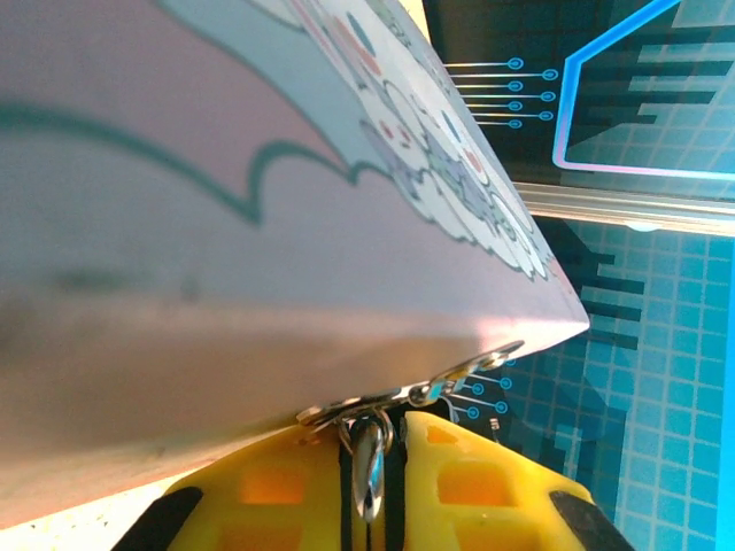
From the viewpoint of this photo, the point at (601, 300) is 26.9 in away.
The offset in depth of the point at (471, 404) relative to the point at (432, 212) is 23.9 in.
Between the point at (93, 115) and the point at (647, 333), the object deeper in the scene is the point at (647, 333).
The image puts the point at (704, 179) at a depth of 24.3 in.
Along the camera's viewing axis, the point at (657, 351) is 25.0 in out.
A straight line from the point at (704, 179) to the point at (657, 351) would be 9.8 in long.
